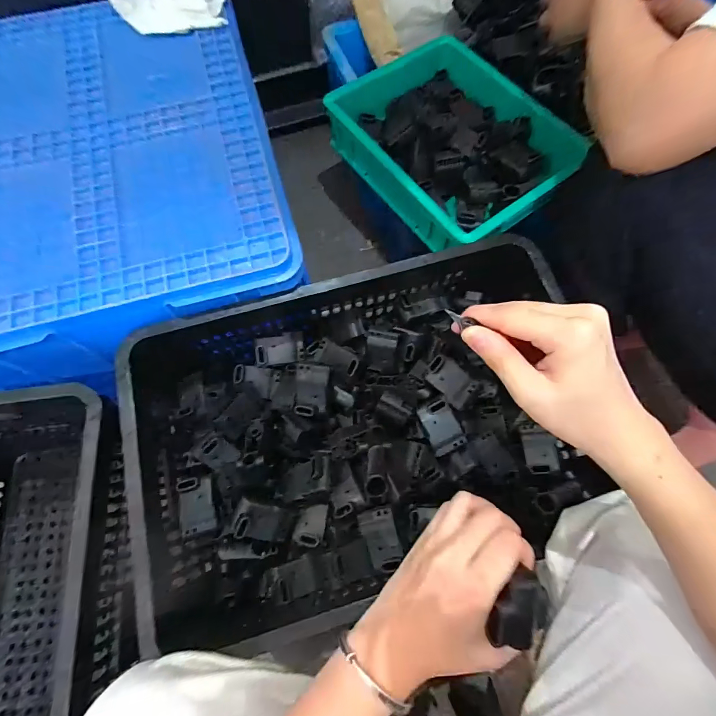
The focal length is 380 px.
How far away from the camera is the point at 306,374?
0.483 meters

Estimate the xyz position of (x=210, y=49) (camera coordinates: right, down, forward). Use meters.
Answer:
(-0.213, -0.445, 0.545)

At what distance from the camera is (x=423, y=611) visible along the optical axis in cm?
23.1

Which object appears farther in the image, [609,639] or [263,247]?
[263,247]

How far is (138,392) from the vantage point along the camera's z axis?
0.444 m

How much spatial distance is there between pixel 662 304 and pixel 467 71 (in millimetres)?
464

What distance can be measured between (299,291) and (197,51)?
39.7cm

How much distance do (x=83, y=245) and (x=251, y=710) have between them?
50.5 cm

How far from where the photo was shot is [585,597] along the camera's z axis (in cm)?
32.7

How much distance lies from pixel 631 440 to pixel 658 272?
0.345m

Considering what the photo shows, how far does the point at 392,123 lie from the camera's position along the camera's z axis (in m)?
0.582

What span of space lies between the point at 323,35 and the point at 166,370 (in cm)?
68.2

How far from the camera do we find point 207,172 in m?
0.487

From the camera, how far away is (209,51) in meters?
0.545

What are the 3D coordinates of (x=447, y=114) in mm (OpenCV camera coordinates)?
(132, -360, 559)

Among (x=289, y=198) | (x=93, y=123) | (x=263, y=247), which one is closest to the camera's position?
(x=263, y=247)

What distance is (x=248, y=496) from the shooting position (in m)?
0.480

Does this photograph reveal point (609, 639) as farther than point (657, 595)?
Yes

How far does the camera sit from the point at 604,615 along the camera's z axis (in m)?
0.311

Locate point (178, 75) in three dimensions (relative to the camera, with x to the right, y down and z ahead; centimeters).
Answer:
(-25.4, -40.1, 53.5)

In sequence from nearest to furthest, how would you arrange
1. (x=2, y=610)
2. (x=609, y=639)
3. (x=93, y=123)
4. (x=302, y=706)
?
(x=302, y=706), (x=609, y=639), (x=93, y=123), (x=2, y=610)

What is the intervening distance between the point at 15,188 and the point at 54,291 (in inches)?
6.79

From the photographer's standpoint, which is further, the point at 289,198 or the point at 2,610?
the point at 289,198
